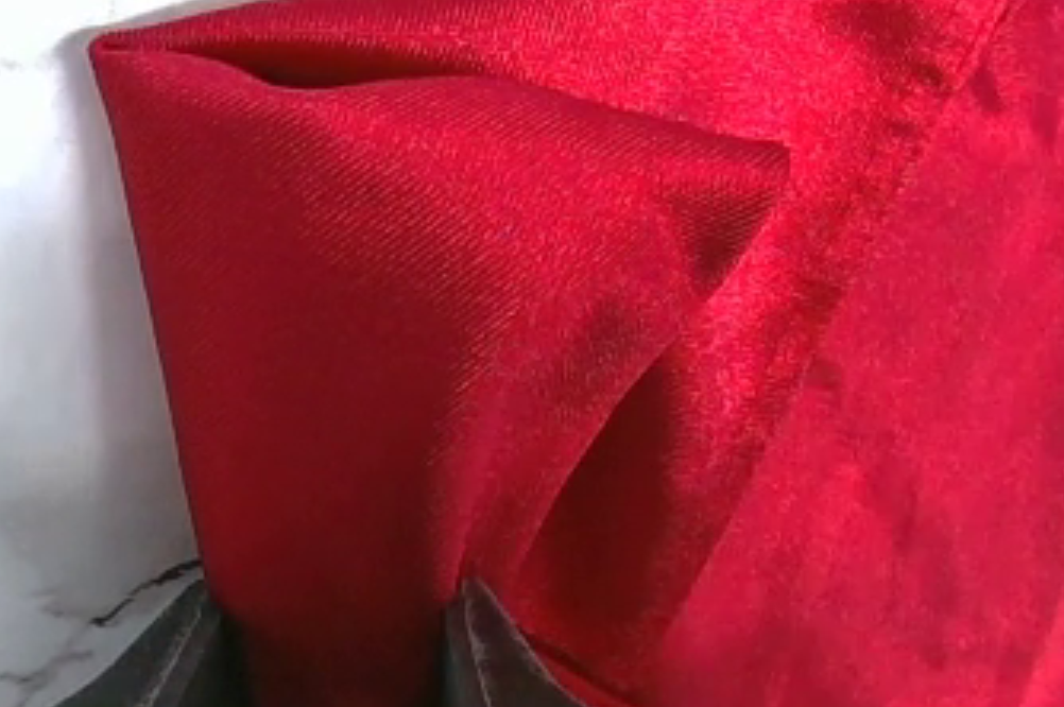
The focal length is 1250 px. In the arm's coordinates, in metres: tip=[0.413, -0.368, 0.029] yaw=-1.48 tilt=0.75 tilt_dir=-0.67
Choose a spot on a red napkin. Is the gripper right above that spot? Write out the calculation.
Red napkin: pixel (759, 259)
Going straight down, the gripper lands at: (337, 615)
Offset right in the picture ≈ 0.075 m
Offset up in the picture ≈ 0.033 m
Picture right, in the arm's axes = (cos(yaw), sin(yaw)) = (cos(-1.48), sin(-1.48)) = (0.091, -0.996)
Picture up, in the arm's axes = (-sin(yaw), cos(yaw)) = (0.996, 0.091)
Move = offset right × picture right + offset up × picture up = 0.075 × (0.091, -0.996) + 0.033 × (0.996, 0.091) = (0.040, -0.072) m
Target = tip + move = (0.413, -0.368) + (0.040, -0.072) = (0.453, -0.440) m
Distance to move = √(0.040² + (-0.072)²) = 0.082 m
Lined up (within 0.02 m)? 0.082 ≥ 0.02, so no
